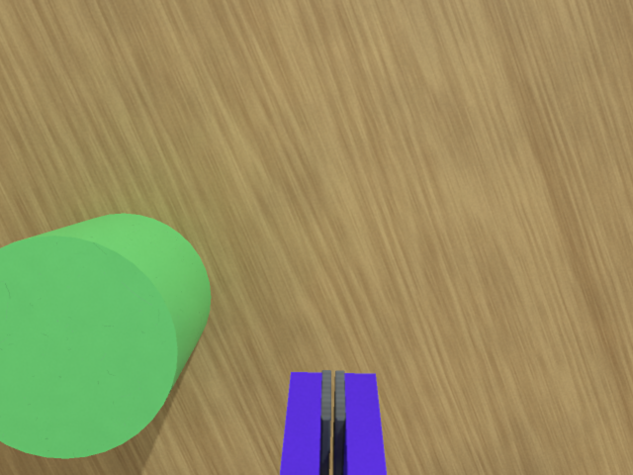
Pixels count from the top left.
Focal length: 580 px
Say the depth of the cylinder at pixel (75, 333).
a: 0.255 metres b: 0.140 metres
b
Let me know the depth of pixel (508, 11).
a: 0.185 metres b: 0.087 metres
a
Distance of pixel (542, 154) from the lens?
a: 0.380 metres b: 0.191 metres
b
